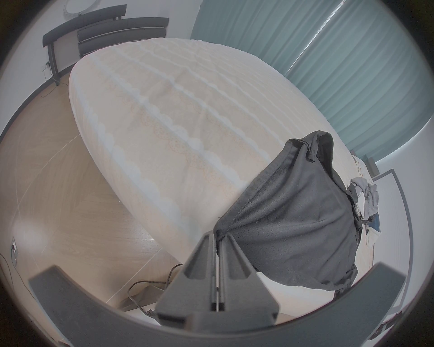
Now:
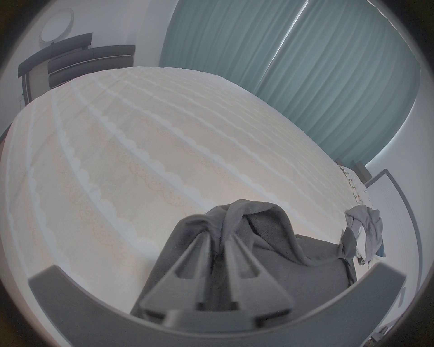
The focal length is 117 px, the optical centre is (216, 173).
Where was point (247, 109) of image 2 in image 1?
[286, 91]
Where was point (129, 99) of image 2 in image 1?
[224, 68]
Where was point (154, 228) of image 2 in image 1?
[274, 129]
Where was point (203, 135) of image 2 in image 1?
[274, 101]
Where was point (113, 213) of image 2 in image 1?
[258, 119]
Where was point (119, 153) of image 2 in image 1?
[245, 96]
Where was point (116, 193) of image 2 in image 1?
[255, 112]
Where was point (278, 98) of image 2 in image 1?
[306, 85]
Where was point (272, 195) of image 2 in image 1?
hidden
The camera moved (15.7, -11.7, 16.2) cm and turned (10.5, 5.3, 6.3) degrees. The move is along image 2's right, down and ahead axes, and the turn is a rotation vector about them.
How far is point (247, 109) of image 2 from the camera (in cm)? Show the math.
In image 1: (286, 91)
Lens distortion: too large to triangulate
Estimated depth: about 44.4 cm
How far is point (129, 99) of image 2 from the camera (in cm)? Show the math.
In image 1: (224, 68)
Lens distortion: too large to triangulate
Estimated depth: about 20.2 cm
